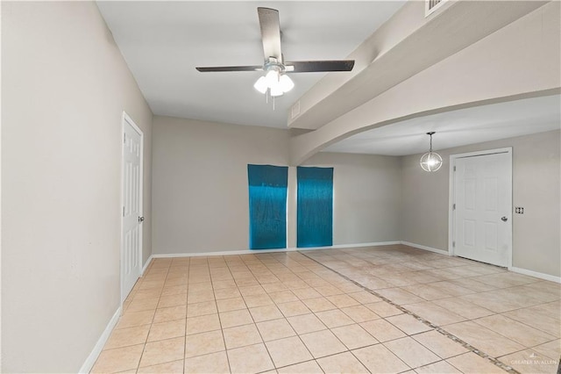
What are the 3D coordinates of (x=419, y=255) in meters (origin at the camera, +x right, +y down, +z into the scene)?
(3.01, 1.49, 5.50)

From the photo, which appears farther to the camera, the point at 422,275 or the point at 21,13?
the point at 422,275

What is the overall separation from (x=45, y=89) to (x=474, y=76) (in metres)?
2.73

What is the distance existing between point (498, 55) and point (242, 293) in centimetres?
340

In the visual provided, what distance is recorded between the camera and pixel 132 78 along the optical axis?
3078 mm

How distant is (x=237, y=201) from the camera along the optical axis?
210 inches

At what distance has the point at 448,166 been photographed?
5664 mm

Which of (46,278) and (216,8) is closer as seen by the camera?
(46,278)

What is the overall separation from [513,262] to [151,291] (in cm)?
594

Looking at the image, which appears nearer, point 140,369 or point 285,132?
point 140,369

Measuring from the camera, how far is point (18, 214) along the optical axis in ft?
3.65

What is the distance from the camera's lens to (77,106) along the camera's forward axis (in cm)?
166

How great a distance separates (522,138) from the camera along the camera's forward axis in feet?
14.5

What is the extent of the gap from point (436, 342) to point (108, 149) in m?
3.38

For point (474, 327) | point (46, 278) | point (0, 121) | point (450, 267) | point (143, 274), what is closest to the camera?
point (0, 121)

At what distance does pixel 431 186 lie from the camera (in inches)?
239

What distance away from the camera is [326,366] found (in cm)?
192

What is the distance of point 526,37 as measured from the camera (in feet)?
5.18

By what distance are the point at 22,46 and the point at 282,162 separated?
473 cm

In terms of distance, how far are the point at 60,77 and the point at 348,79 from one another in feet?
7.49

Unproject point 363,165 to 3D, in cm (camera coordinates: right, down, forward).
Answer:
(215, -56, 658)

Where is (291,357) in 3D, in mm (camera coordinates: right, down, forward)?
(87, 1361, 2023)

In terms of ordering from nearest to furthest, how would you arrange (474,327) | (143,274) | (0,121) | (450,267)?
(0,121), (474,327), (143,274), (450,267)
